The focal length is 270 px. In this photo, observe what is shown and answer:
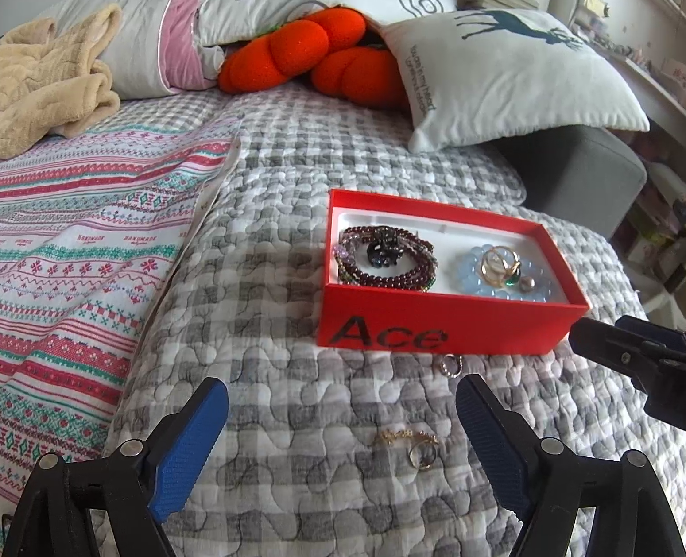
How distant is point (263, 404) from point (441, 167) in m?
0.389

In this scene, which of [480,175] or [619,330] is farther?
[480,175]

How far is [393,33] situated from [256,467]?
67.8 cm

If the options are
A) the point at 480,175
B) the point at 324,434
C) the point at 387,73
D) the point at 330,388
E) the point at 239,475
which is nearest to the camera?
the point at 239,475

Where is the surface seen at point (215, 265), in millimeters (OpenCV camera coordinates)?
(-98, -10, 240)

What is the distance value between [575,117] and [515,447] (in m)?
0.473

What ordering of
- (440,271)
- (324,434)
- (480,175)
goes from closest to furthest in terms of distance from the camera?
(324,434)
(440,271)
(480,175)

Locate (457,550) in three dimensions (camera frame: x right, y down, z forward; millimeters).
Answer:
(59, 141, 118)

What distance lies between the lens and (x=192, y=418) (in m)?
0.082

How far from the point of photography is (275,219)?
27.9cm

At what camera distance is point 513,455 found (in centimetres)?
6.1

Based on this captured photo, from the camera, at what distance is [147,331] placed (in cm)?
24.2

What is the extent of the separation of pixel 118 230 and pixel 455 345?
35.8cm

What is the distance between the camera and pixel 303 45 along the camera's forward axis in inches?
20.39

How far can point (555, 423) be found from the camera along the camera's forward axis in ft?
0.573

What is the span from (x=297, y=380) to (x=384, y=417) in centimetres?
5.4

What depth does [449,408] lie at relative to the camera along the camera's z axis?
0.181 m

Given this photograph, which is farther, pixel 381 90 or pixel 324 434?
pixel 381 90

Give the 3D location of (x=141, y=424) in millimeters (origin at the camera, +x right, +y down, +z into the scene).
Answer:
(-120, 86, 153)

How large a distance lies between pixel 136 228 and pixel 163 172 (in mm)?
103

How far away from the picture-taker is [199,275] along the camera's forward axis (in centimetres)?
23.3

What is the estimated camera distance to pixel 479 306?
171 mm

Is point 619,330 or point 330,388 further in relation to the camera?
point 330,388
